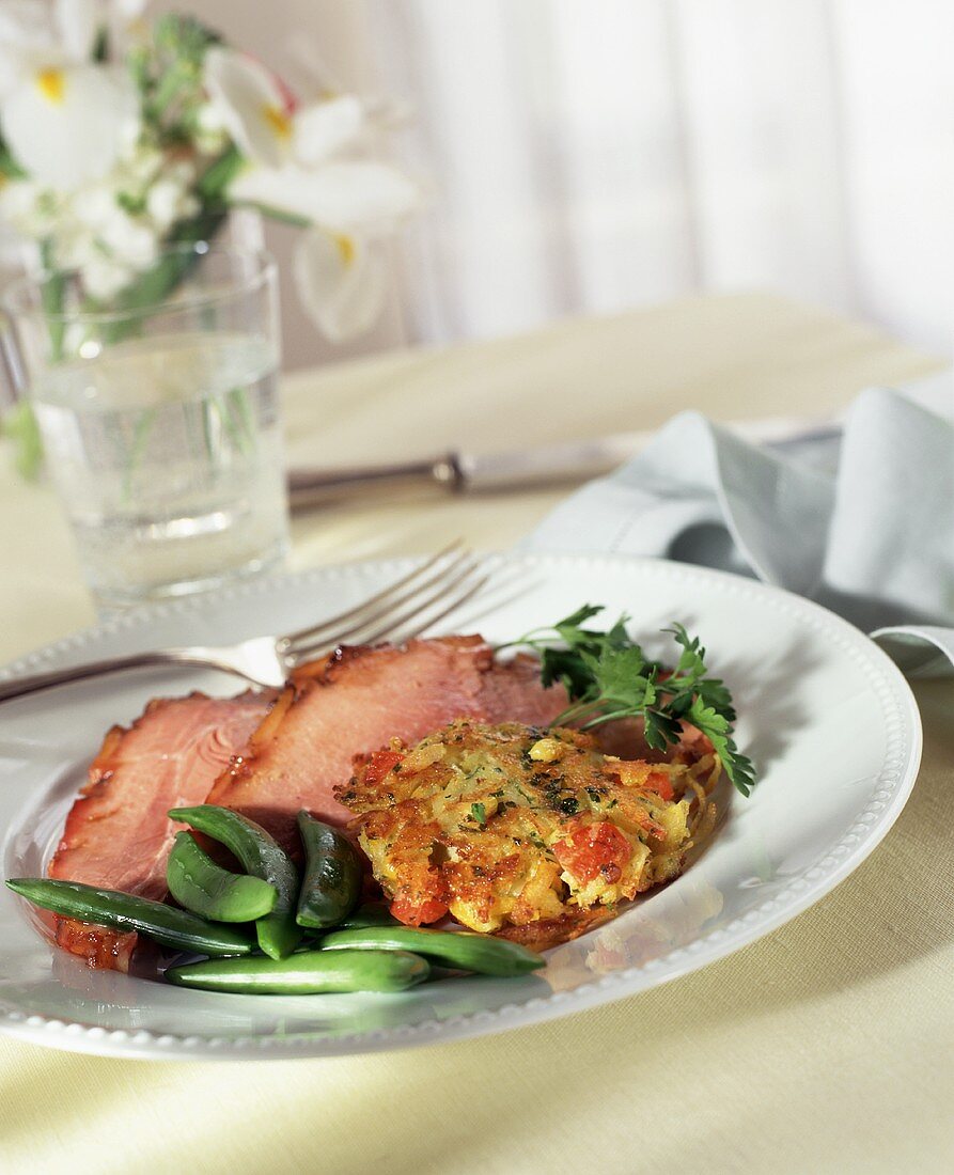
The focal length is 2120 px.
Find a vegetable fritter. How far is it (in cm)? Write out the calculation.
Pixel: (520, 826)
Edge pixels: (355, 826), (710, 815)
Size in pixels = sqrt((710 - 355)^2 + (826 - 815)^2) = 355 px
True size: about 8.8 cm
Distance = focal length * true size / size in pixels = 2120 * 8.8 / 355 = 52.6 cm
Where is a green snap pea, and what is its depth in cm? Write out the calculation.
Pixel: (307, 972)
Edge pixels: (166, 976), (428, 970)
Size in pixels = sqrt((428 - 166)^2 + (976 - 970)^2) = 262 px
True size: about 6.2 cm
Distance = focal length * true size / size in pixels = 2120 * 6.2 / 262 = 50.2 cm
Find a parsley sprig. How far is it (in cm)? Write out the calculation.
Pixel: (638, 686)
Edge pixels: (528, 632), (753, 766)
Size in pixels = sqrt((753 - 528)^2 + (766 - 632)^2) = 262 px
True size: about 7.4 cm
Distance = focal length * true size / size in pixels = 2120 * 7.4 / 262 = 59.9 cm
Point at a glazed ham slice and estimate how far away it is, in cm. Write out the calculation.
Pixel: (370, 718)
Edge pixels: (208, 799), (532, 661)
Size in pixels = sqrt((532 - 208)^2 + (799 - 661)^2) = 352 px
True size: about 10.2 cm
Distance = focal length * true size / size in pixels = 2120 * 10.2 / 352 = 61.4 cm
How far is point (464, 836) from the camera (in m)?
0.52
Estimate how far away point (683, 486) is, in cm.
73.3
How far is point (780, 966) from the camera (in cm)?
51.8
